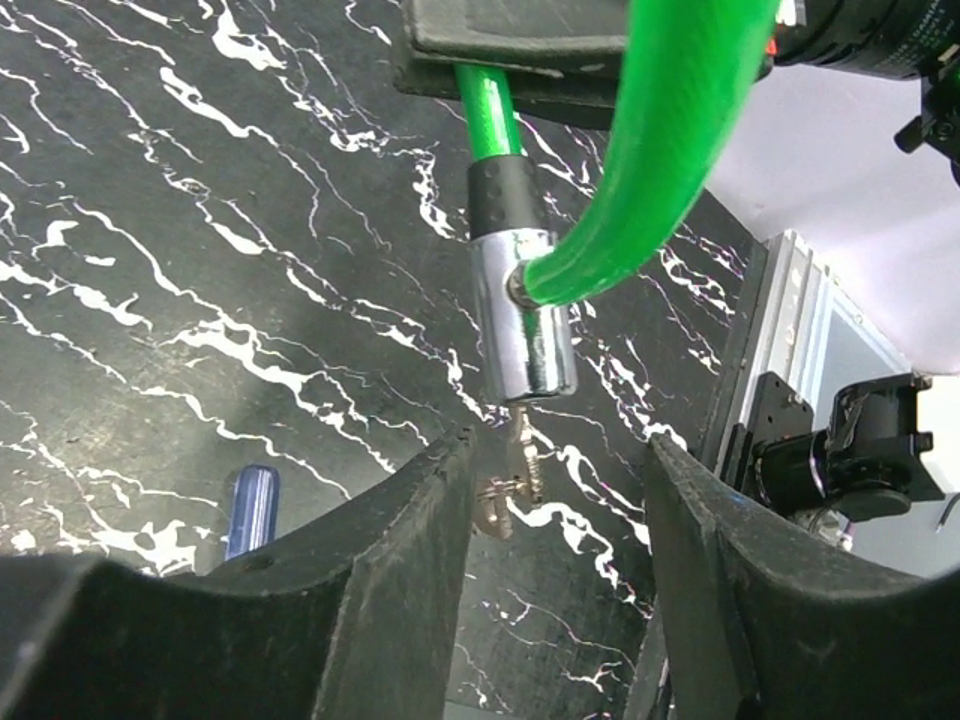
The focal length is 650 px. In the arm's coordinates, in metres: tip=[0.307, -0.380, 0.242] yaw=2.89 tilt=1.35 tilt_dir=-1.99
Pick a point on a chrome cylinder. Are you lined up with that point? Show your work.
Chrome cylinder: pixel (528, 338)
Where the gripper would land if it went straight down: (289, 553)
Offset right in the picture ≈ -0.014 m (measured parallel to the ground, though from here the point appears right of the landing spot)
Offset up in the picture ≈ 0.019 m
Picture right, in the arm's axes = (cos(yaw), sin(yaw)) = (cos(2.89), sin(2.89)) = (-0.969, 0.249)
Picture up, in the arm's axes = (-sin(yaw), cos(yaw)) = (-0.249, -0.969)
Move = offset right × picture right + offset up × picture up = -0.014 × (-0.969, 0.249) + 0.019 × (-0.249, -0.969) = (0.009, -0.022) m
Goal = tip + move = (0.307, -0.380) + (0.009, -0.022) = (0.316, -0.402) m
Distance to move = √(0.009² + (-0.022)²) = 0.024 m
Lined up (within 0.02 m)? 0.024 ≥ 0.02, so no
